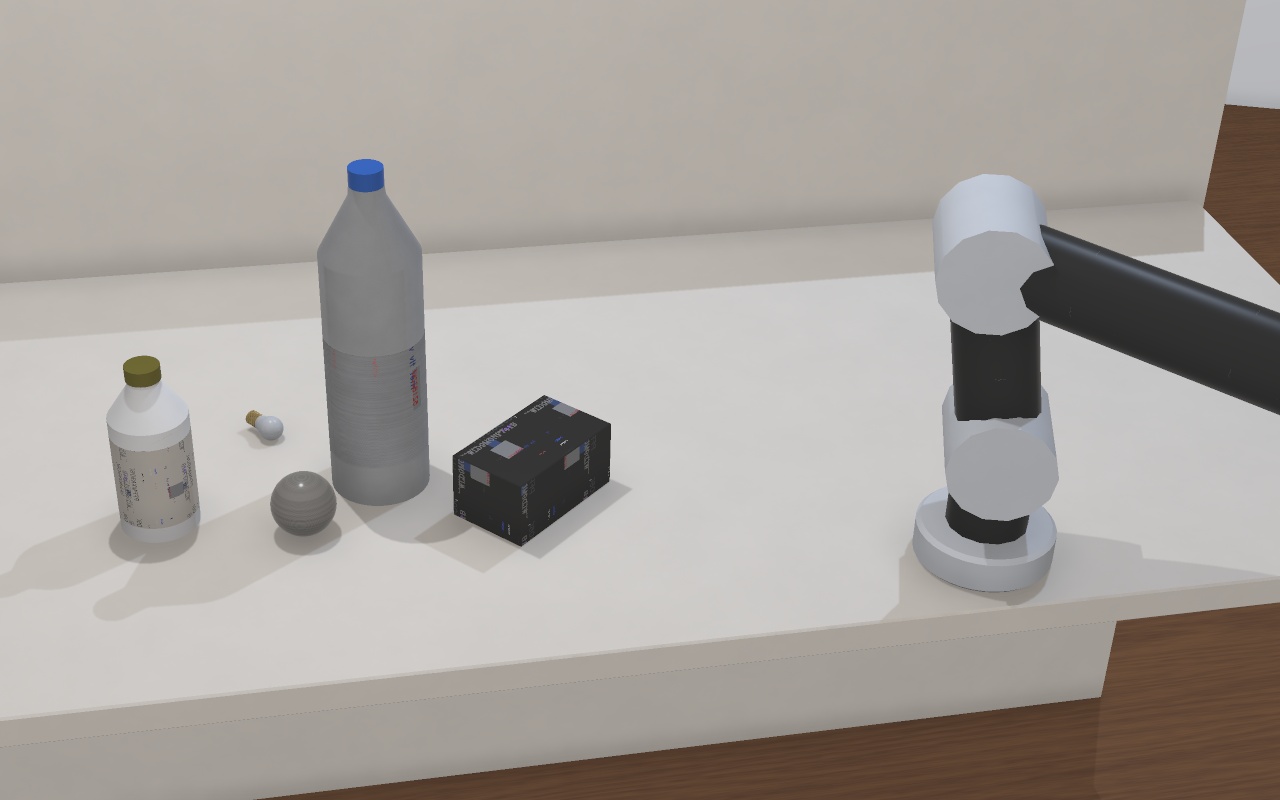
Can you estimate how far the spot at [303, 303] is from the bottle at [374, 345]? Give it in metres.
0.41 meters.
How far from the camera would you say the bottle at [374, 345] is? Give it in metres.
1.62 meters.
Not the pixel distance, the real one: how far is the bulb at [265, 425] from the spot at [979, 364]? Give it in metres.
0.66 meters.
Estimate the camera's range to the spot at [590, 424]. Give it in metres.
1.71 meters.
